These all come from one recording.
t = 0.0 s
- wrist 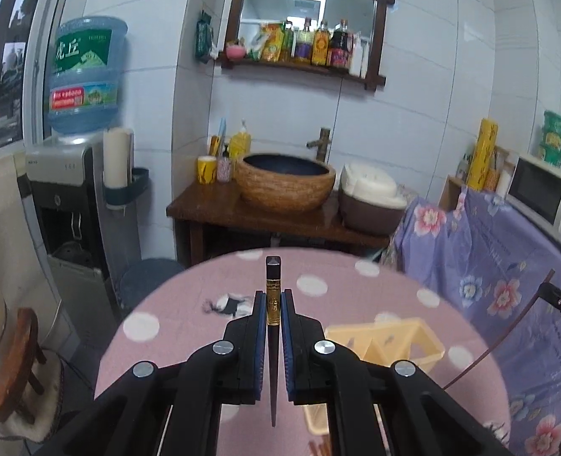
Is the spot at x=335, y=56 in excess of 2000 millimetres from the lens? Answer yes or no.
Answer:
No.
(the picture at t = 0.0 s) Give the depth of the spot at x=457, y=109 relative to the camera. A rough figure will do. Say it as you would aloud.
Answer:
One thousand twenty-one millimetres.
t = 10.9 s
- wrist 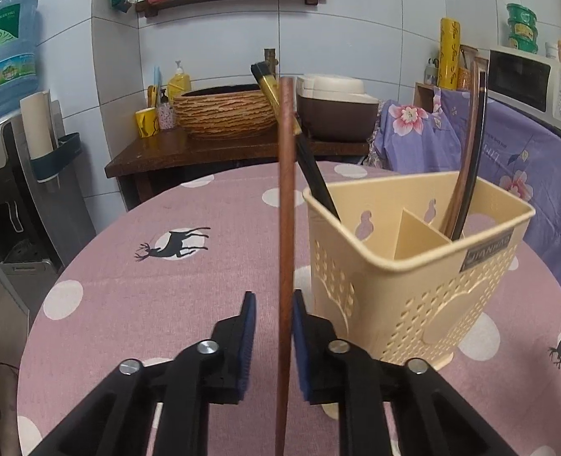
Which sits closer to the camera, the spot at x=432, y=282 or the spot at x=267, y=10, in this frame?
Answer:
The spot at x=432, y=282.
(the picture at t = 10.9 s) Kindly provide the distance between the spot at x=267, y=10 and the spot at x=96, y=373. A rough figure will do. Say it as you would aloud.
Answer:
One thousand two hundred five millimetres.
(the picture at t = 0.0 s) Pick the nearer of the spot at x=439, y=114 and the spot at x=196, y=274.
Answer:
The spot at x=196, y=274.
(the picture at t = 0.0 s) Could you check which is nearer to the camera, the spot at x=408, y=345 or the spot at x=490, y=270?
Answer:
The spot at x=408, y=345.
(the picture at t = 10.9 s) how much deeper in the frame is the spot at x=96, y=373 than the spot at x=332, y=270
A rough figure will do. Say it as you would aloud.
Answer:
Fifty-nine millimetres.
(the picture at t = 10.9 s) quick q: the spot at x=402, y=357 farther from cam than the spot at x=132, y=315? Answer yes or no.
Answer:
No.
